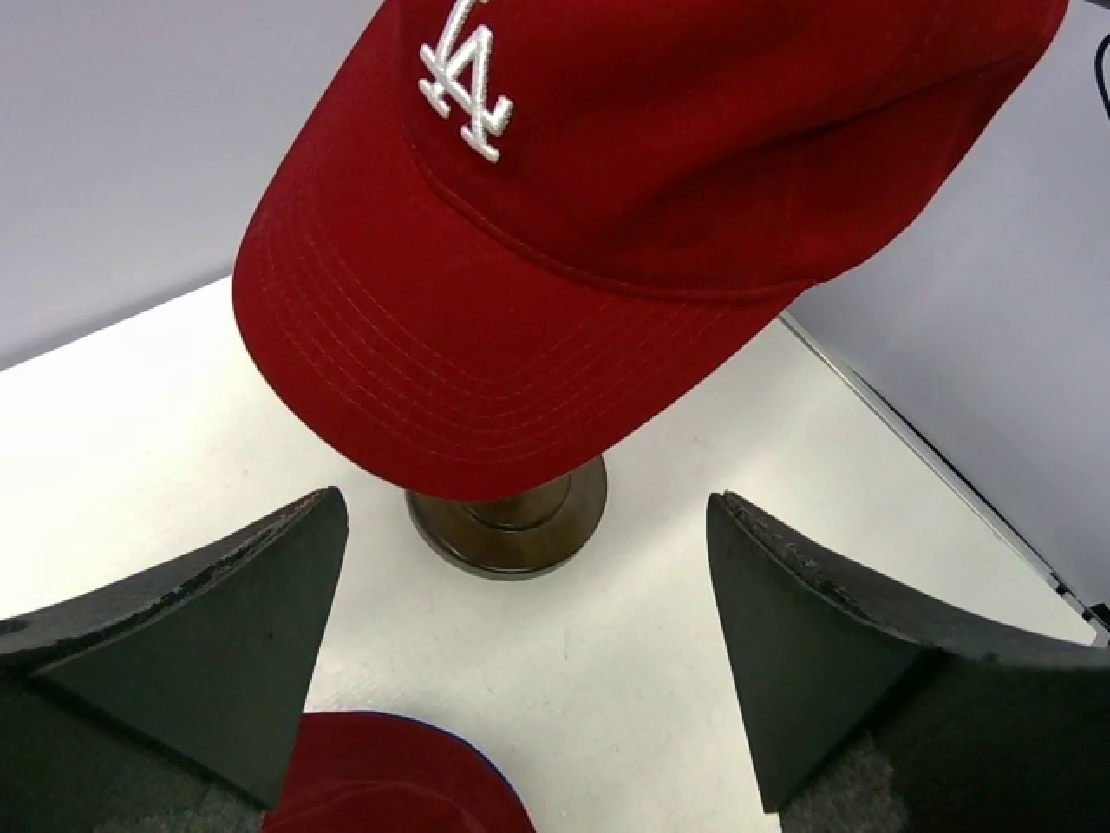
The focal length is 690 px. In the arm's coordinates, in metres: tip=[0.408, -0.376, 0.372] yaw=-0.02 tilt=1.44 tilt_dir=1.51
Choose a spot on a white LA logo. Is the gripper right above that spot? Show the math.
White LA logo: at (463, 78)
Spot straight below the gripper: (420, 721)
Offset right in the picture ≈ -0.026 m, after correcting for the viewing angle (in raw pixels, the point is right of the landing spot)
Offset up in the picture ≈ 0.081 m
Picture right, in the arm's axes = (cos(yaw), sin(yaw)) = (cos(-0.02), sin(-0.02)) = (1.000, -0.020)
Picture up, in the arm's axes = (-sin(yaw), cos(yaw)) = (0.020, 1.000)
Move = offset right × picture right + offset up × picture up = -0.026 × (1.000, -0.020) + 0.081 × (0.020, 1.000) = (-0.024, 0.082) m
New position = tip + move = (0.408, -0.376) + (-0.024, 0.082) = (0.384, -0.294) m
Length of the move = √((-0.024)² + 0.082²) = 0.085 m
Lined up (within 0.02 m)? 0.085 ≥ 0.02, so no
